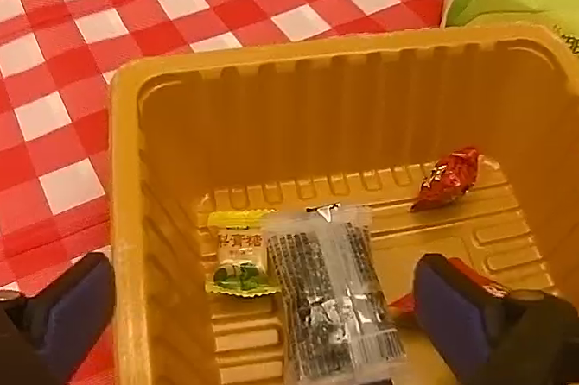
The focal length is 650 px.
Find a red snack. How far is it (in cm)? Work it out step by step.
Position in the image: (452, 179)
Edges: (417, 211), (477, 151)
Size in pixels = √((477 − 417)² + (211 − 151)²) = 85 px
Real size ≈ 4.1 cm
Distance from the camera = focal length × real size / size in pixels = 650 × 4.1 / 85 = 31.4 cm
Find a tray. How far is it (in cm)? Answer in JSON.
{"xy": [351, 120], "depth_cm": 30.1}
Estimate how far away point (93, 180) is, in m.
0.312
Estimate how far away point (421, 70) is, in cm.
29.4
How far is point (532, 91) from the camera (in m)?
0.298
